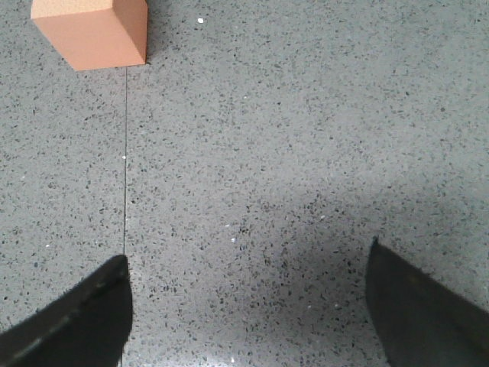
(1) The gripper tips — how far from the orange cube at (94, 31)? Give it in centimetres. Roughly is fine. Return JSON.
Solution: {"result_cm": 23}
